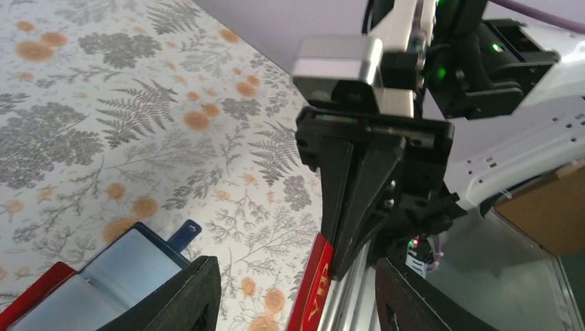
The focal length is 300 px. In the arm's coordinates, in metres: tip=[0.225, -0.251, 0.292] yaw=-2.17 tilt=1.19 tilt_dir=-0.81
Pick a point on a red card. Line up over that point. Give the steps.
Red card: at (310, 303)
Spot straight below the gripper: below the picture
Offset right in the picture ≈ 0.029 m
Offset up in the picture ≈ 0.005 m
Picture right, in the arm's axes = (cos(yaw), sin(yaw)) = (cos(-2.17), sin(-2.17)) = (-0.564, -0.826)
Picture up, in the arm's axes = (-sin(yaw), cos(yaw)) = (0.826, -0.564)
Move = offset right × picture right + offset up × picture up = 0.029 × (-0.564, -0.826) + 0.005 × (0.826, -0.564) = (-0.012, -0.027) m
Target = tip + move = (0.225, -0.251) + (-0.012, -0.027) = (0.213, -0.278) m
Length of the move = √((-0.012)² + (-0.027)²) = 0.030 m
Lined up before the move (within 0.02 m)? 0.030 ≥ 0.02, so no
